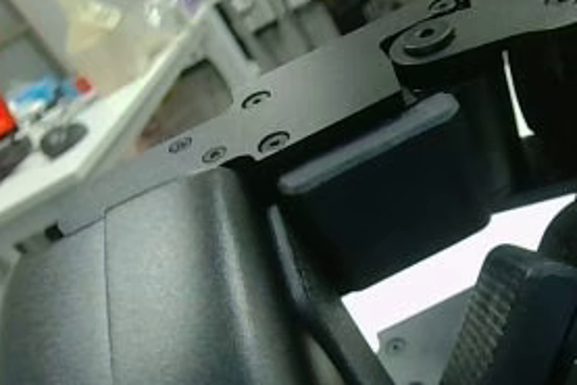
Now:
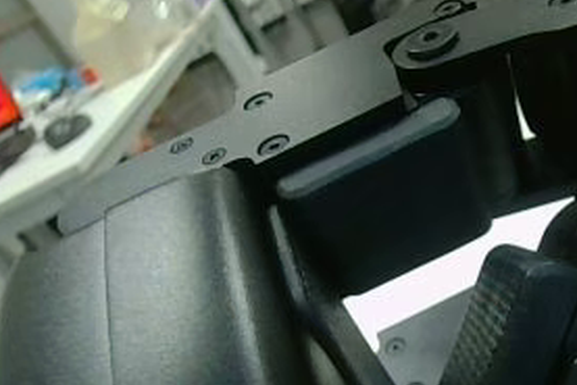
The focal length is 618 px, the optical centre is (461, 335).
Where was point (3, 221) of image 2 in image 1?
[0, 232]
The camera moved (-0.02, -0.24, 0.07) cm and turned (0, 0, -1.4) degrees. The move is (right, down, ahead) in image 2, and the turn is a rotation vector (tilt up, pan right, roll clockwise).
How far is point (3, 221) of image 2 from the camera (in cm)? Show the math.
Same point in image 1: (0, 232)
Lens distortion: small
Corrected for the turn = (0, 232) rotated by (0, 0, 1.4) degrees = (3, 221)
Parallax in x = 3 − 3 = 0 px, too small to triangulate
Estimated depth ≈ 85.8 cm
